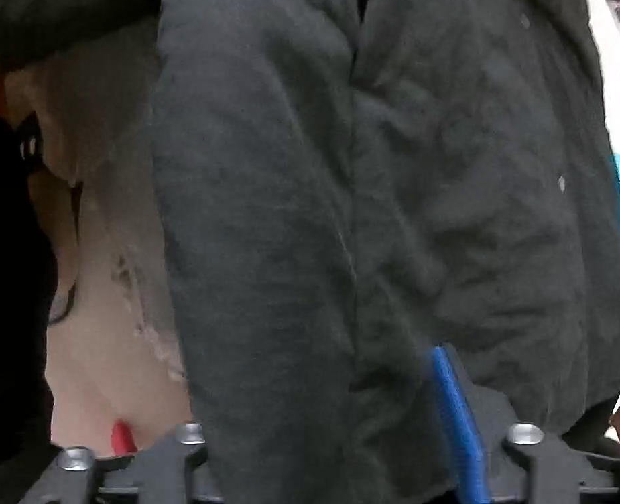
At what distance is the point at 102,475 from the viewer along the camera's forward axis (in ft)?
0.226

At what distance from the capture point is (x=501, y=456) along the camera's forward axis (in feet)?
0.233

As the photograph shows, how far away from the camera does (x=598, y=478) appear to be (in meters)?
0.058

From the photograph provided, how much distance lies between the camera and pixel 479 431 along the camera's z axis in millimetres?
79

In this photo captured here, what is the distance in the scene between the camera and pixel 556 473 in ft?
0.195

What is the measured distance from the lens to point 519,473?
66mm

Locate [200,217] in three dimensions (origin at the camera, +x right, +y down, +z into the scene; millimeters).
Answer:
(-25, -8, 91)

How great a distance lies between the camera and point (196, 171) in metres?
0.092

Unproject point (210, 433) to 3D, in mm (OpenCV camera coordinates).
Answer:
(-21, 37, 78)

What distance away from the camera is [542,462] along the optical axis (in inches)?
2.49

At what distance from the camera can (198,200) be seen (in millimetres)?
91

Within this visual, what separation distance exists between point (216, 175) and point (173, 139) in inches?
0.56

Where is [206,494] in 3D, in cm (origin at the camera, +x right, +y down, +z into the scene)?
(-2.2, 4.8, 7.0)
